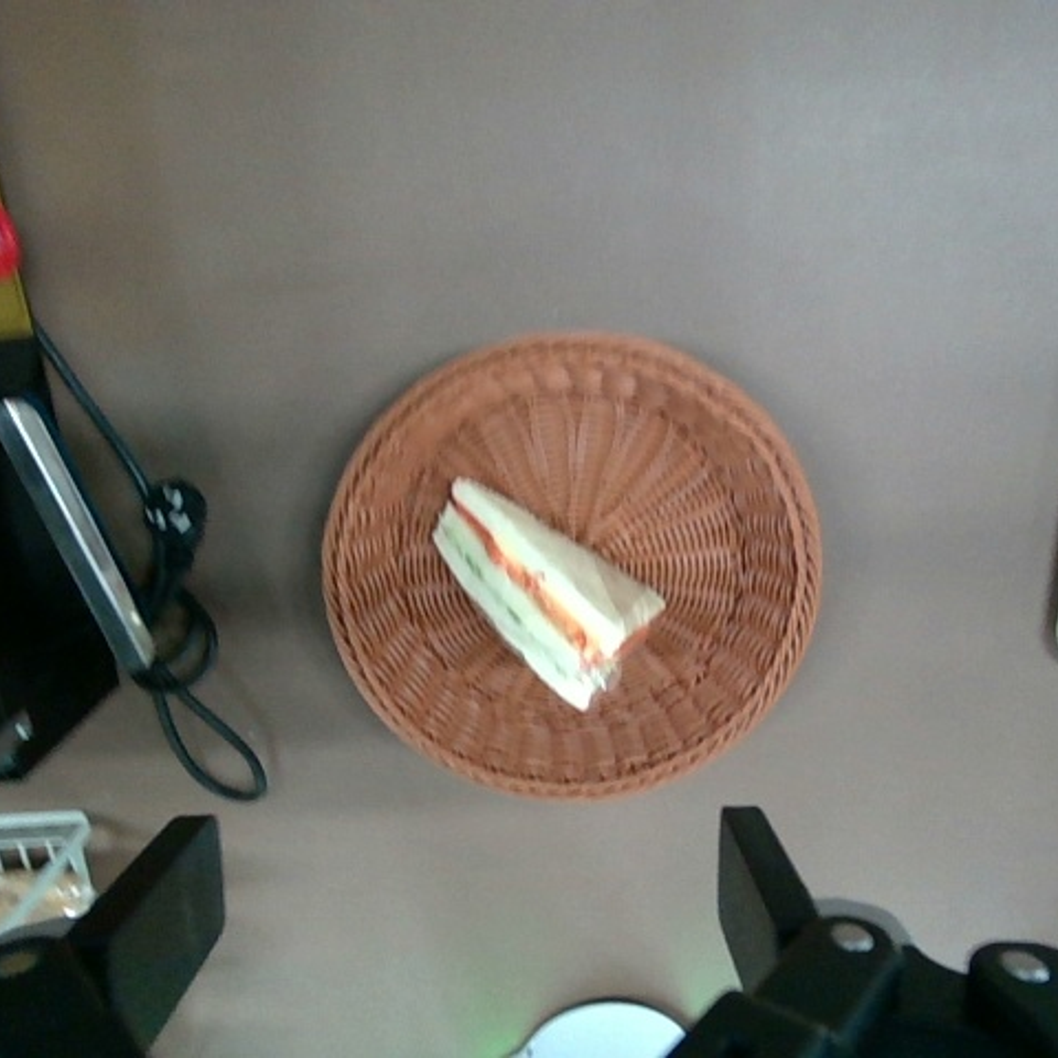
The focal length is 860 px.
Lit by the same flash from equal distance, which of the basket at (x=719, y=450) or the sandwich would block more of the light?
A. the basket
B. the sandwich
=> A
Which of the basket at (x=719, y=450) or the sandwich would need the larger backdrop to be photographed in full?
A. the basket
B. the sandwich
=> A
